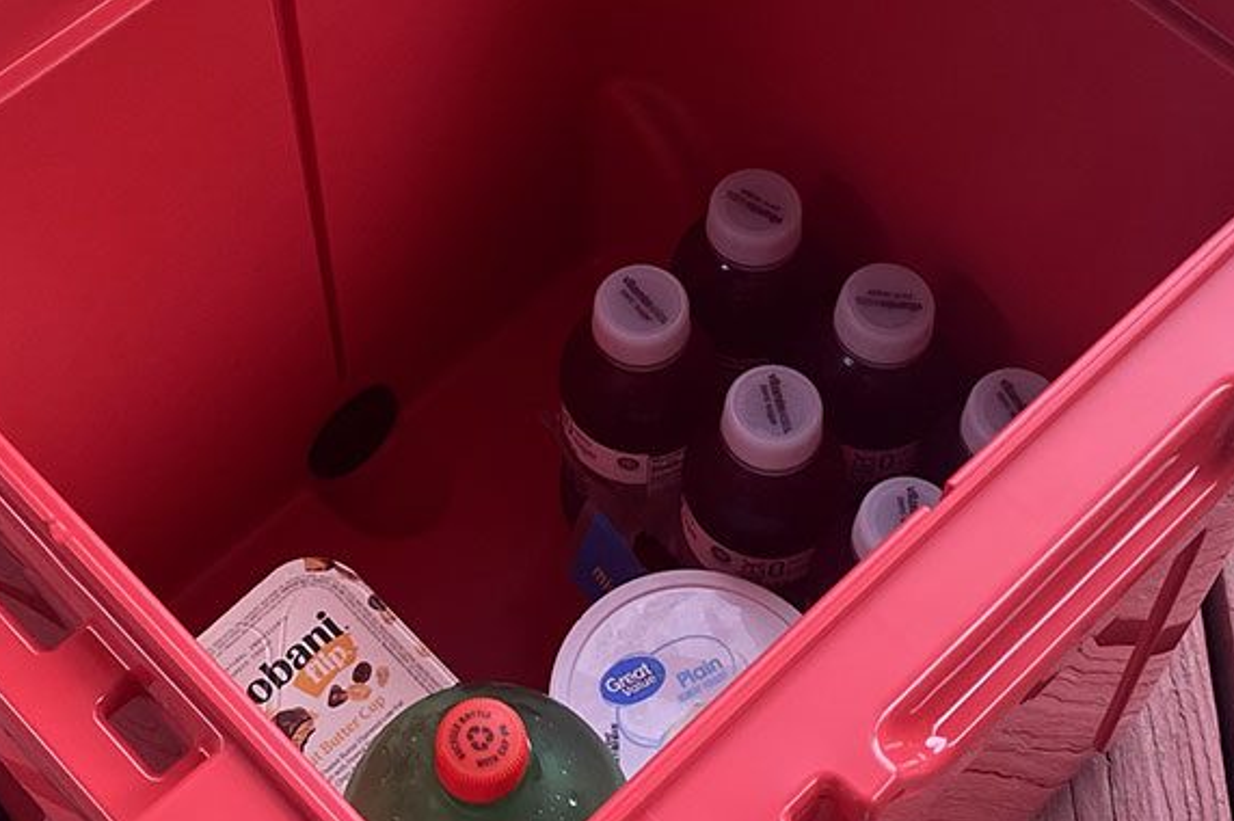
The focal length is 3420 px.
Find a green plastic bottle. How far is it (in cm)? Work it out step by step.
Location: (483, 781)
Edge pixels: (349, 793), (617, 765)
Apparent span = sqrt((617 - 349)**2 + (793 - 765)**2) = 269 px
Actual span ~ 8.3 cm
Depth = focal length * actual span / apparent span = 3420 * 8.3 / 269 = 105.5 cm
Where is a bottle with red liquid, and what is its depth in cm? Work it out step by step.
Location: (629, 405)
Edge pixels: (621, 536), (640, 262)
Apparent span = sqrt((640 - 621)**2 + (536 - 262)**2) = 275 px
Actual span ~ 10.0 cm
Depth = focal length * actual span / apparent span = 3420 * 10.0 / 275 = 124.4 cm
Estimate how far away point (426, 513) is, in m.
1.342
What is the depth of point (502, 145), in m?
1.334
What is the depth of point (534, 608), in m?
1.312
